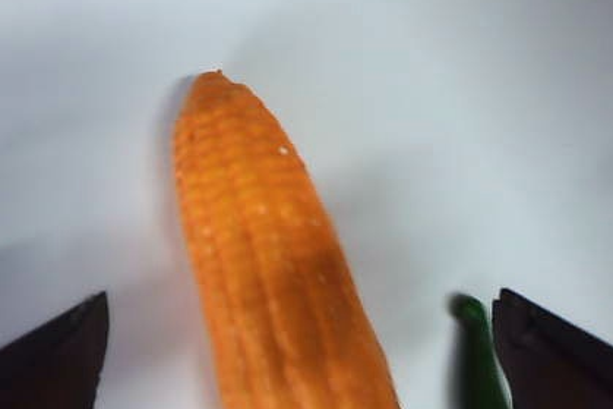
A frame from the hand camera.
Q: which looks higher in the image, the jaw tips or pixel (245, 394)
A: the jaw tips
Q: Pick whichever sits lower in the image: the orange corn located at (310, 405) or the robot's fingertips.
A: the orange corn located at (310, 405)
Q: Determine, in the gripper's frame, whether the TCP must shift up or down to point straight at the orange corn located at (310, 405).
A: down
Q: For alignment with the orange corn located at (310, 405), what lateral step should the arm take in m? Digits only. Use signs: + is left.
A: -0.002
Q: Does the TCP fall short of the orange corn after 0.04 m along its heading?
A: no
